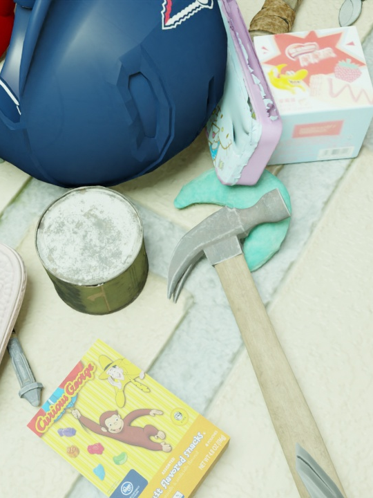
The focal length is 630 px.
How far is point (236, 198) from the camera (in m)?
0.55
